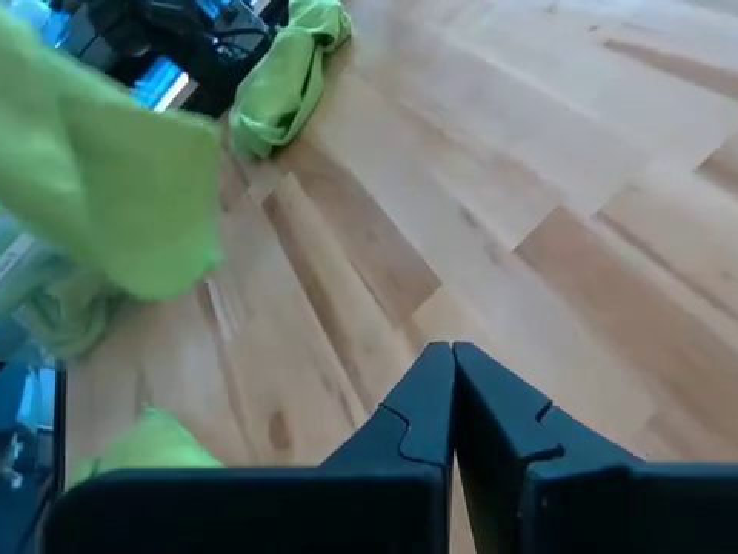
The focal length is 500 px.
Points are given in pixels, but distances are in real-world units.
Question: How far is it from the point at [317, 130] over to the point at [649, 65]?
Answer: about 296 millimeters

Question: Please tell me the depth of the point at [332, 102] as seen from the camera.
Answer: about 491 millimeters

Question: From the camera, how far is the point at [618, 190]?
Answer: about 261 millimeters

Question: I want the depth gap: how far behind the point at [317, 130] is the point at [85, 356]?
Answer: about 106 millimeters

Question: How far from the camera would you say the point at [509, 108] is?
Answer: about 338 millimeters

Question: Estimate how far from the lens the point at [294, 460] is.
Answer: about 328 millimeters

Question: Give me the range from the camera to the point at [649, 65].
Answer: about 281 millimeters

